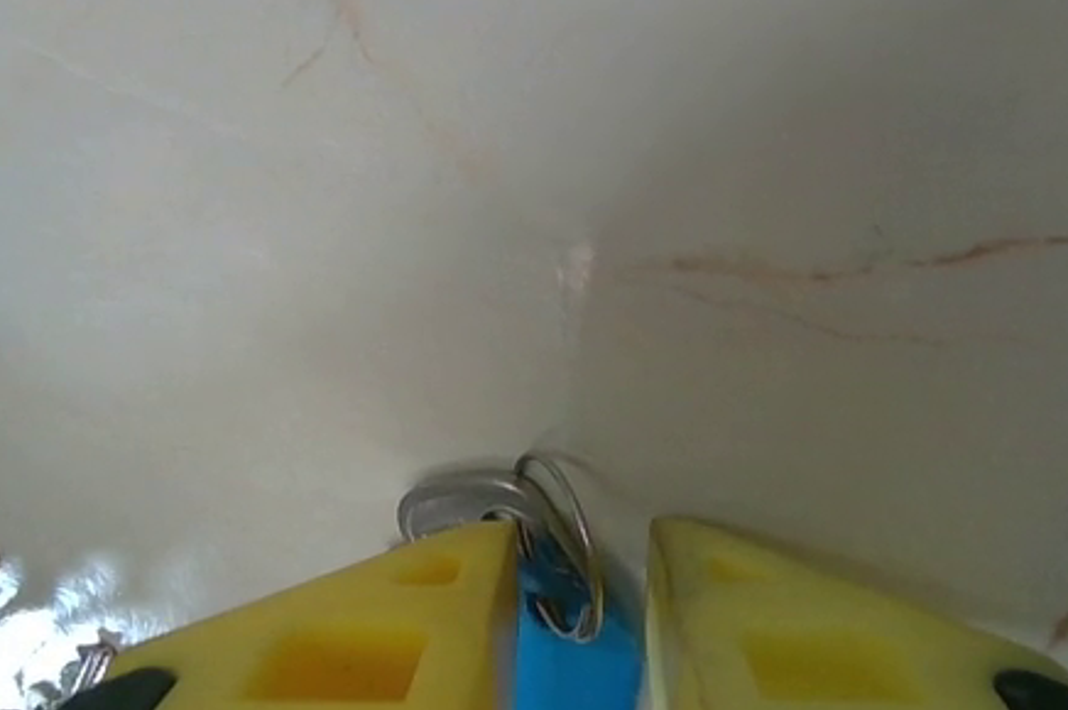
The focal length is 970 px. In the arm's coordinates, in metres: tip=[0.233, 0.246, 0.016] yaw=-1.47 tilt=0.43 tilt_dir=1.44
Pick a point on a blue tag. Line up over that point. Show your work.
Blue tag: pixel (579, 691)
Spot straight below the gripper: (596, 550)
Gap right in the image: about -0.001 m
Gap up in the image: about -0.019 m
Image right, in the arm's axes = (cos(yaw), sin(yaw)) = (cos(-1.47), sin(-1.47)) = (0.101, -0.995)
Image up, in the arm's axes = (-sin(yaw), cos(yaw)) = (0.995, 0.101)
Move = gap right * image right + gap up * image up = -0.001 * (0.101, -0.995) + (-0.019) * (0.995, 0.101) = (-0.019, -0.001) m
New position = tip + move = (0.233, 0.246) + (-0.019, -0.001) = (0.214, 0.245) m
Length of the move = sqrt((-0.019)^2 + (-0.001)^2) = 0.019 m
Already lined up (within 0.02 m)? 0.019 < 0.02, so yes
